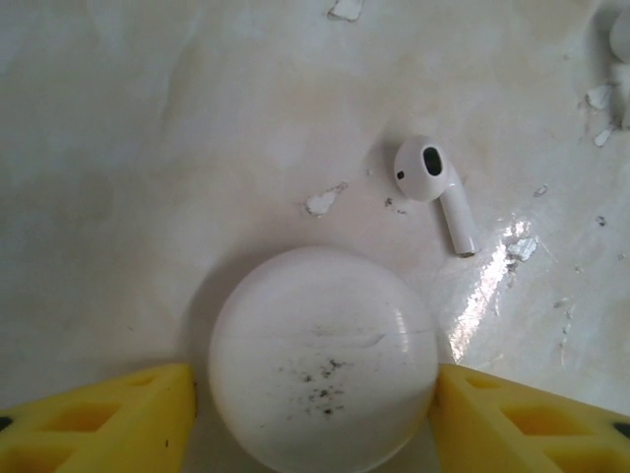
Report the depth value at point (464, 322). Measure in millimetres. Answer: ~100 mm
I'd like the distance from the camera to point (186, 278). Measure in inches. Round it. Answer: ~4 in
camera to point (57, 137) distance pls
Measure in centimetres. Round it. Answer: ~9 cm
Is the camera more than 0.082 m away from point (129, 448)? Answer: no
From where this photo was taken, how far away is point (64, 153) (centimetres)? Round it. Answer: ~9 cm
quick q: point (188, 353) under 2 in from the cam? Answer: no
